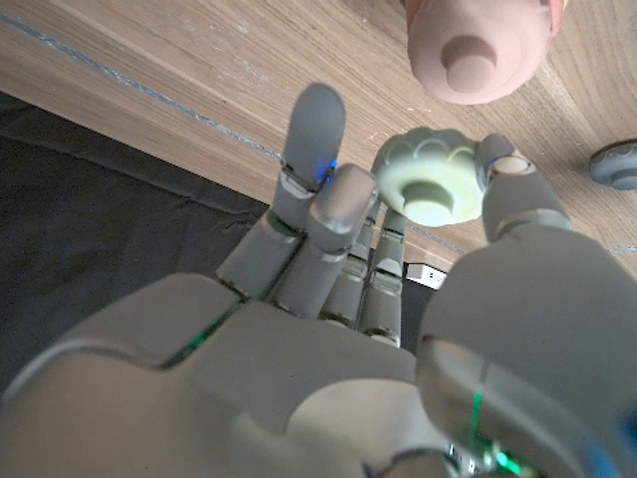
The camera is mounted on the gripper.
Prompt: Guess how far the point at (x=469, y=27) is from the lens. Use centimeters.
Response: Roughly 14.5cm

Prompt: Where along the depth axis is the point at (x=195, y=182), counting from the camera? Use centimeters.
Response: Roughly 66.9cm

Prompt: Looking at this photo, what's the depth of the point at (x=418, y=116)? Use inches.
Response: Roughly 11.6in

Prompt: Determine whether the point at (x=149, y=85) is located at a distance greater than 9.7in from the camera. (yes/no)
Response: Yes

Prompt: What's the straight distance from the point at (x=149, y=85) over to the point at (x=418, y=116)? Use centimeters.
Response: Roughly 33.0cm

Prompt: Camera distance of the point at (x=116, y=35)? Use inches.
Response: Roughly 13.3in

